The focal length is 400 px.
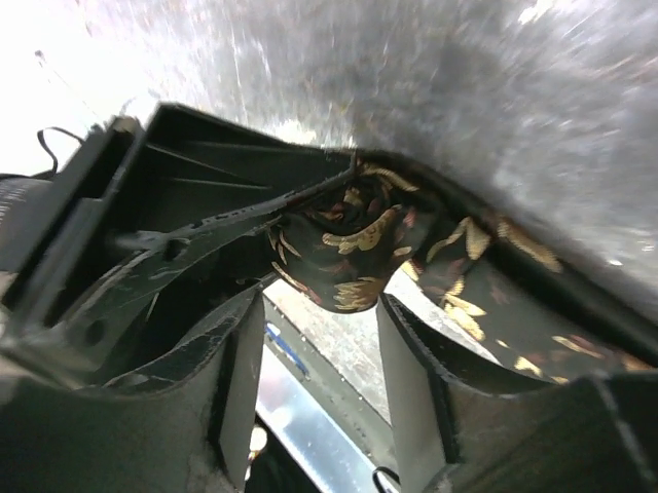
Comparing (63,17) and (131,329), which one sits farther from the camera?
(63,17)

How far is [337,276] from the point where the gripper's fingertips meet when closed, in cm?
1.3

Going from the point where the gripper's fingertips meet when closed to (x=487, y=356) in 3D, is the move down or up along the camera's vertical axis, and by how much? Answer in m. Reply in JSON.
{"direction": "down", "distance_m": 0.032}

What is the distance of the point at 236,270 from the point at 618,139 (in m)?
0.144

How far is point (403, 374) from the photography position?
0.332ft

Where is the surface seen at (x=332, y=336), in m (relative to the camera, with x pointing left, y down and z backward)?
(-0.005, 0.073, -0.331)

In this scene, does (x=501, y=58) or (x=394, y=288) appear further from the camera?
(x=394, y=288)

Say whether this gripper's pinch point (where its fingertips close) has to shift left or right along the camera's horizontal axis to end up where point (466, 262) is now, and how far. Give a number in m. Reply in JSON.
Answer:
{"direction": "right", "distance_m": 0.056}

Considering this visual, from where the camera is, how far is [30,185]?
14.8 cm

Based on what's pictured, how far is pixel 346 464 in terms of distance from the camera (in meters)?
0.508

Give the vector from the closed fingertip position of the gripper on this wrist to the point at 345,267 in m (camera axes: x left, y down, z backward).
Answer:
(-0.009, -0.013, -0.006)

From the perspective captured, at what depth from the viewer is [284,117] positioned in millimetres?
217

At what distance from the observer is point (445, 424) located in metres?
0.067

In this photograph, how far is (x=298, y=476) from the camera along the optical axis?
958 mm

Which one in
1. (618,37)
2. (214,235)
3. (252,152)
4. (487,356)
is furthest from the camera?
(487,356)

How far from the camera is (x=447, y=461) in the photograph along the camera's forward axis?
0.066 metres

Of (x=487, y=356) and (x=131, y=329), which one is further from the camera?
(x=487, y=356)

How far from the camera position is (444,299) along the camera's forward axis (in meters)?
0.172

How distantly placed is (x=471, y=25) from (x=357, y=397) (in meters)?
0.317

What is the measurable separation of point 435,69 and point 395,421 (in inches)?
4.45

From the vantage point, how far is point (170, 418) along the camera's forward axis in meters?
0.058

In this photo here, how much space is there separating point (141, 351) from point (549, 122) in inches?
6.51

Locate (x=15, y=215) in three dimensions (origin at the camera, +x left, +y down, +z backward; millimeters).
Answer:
(107, -11, -137)

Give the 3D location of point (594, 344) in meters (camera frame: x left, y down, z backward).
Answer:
(-0.091, 0.033, -0.135)

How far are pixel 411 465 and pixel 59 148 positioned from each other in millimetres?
807

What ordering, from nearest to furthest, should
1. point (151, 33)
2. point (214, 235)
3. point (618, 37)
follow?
point (618, 37)
point (214, 235)
point (151, 33)

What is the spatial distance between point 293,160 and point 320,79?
0.045 metres
